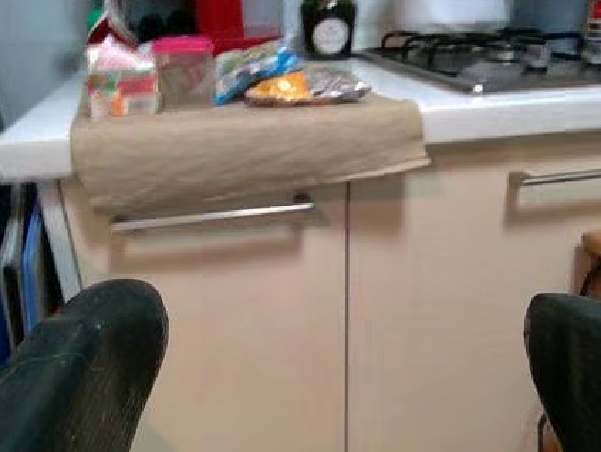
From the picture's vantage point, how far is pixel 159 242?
1.880 ft

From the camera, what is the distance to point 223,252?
1.952 feet

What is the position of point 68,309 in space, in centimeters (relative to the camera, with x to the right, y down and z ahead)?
(-3.3, 1.2, 8.2)

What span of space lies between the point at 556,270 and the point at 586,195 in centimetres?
9.8

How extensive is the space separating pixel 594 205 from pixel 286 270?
37.1 centimetres

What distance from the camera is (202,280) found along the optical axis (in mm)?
603

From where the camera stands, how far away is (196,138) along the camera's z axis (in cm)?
52.7

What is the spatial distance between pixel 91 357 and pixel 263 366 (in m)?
0.612

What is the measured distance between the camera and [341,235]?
62.1cm

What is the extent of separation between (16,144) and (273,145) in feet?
0.737

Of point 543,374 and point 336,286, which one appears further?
point 336,286

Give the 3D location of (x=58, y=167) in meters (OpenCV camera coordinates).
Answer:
(-0.215, -0.052, 0.513)

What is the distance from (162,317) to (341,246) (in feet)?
1.747

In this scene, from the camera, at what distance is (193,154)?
0.527m

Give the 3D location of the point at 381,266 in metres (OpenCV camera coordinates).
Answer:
(0.091, 0.046, 0.648)

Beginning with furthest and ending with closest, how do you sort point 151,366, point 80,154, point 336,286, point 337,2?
point 337,2
point 336,286
point 80,154
point 151,366

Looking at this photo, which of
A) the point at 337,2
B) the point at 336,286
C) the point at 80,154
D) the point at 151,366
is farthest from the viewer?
the point at 337,2

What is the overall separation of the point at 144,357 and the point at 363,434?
0.707 m

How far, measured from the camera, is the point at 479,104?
599 mm

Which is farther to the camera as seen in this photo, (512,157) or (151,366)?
(512,157)

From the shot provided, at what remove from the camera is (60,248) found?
0.555 m

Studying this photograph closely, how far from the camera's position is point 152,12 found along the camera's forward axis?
949mm
